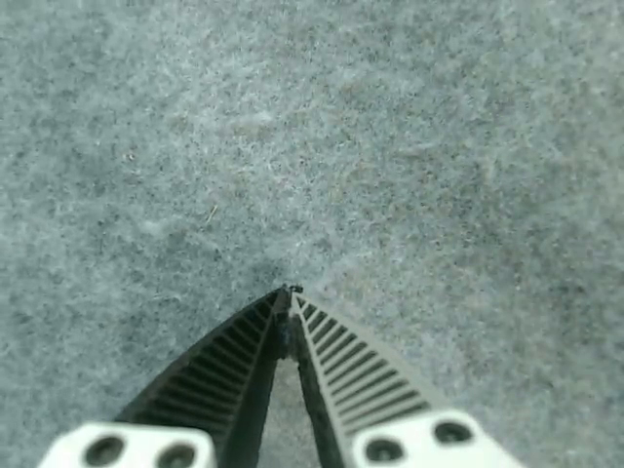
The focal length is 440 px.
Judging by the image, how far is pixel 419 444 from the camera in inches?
2.71

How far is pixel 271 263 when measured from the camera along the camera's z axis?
0.453 ft

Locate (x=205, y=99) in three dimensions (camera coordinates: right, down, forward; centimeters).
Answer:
(-3.5, -4.4, 14.5)

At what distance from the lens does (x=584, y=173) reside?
0.134m

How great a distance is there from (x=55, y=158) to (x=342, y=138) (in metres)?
0.096

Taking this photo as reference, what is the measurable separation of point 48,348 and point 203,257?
0.057m

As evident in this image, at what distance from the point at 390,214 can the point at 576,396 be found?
2.95 inches

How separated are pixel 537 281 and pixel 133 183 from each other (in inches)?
5.12

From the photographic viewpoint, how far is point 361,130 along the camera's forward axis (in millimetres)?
140

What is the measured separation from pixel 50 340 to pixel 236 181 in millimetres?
78

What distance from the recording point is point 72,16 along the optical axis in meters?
0.152

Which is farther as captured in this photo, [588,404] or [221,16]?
[221,16]

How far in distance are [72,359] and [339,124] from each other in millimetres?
113

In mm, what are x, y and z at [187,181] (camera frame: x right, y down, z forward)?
(-40, -17, 143)

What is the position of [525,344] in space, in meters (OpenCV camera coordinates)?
(0.063, 0.033, 0.130)

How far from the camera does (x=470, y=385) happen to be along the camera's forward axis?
0.130m

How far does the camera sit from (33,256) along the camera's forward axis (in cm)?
14.4

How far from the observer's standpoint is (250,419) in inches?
3.65

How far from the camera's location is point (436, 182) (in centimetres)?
13.7
